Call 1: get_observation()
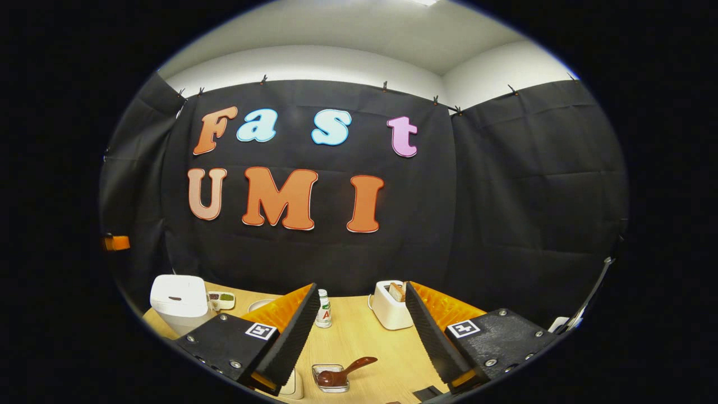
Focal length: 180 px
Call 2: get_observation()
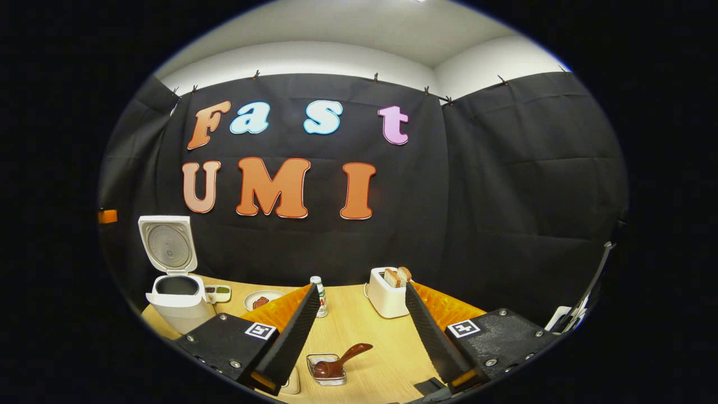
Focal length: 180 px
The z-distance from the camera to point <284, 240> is 78.3 centimeters.
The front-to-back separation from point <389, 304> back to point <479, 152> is 26.3 centimeters.
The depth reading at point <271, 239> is 76.6 centimeters.
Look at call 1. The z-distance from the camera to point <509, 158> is 61.4 centimeters.
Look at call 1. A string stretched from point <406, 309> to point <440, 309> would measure 50.6 centimeters.
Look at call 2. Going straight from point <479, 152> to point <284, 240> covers 112.2 centimeters.
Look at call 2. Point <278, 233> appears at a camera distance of 77.5 centimeters.
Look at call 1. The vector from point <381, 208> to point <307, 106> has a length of 73.0 centimeters.
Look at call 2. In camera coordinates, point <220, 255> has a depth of 69.5 centimeters.
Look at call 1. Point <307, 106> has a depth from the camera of 78.2 centimeters.
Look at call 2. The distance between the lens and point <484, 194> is 72.8 centimeters.
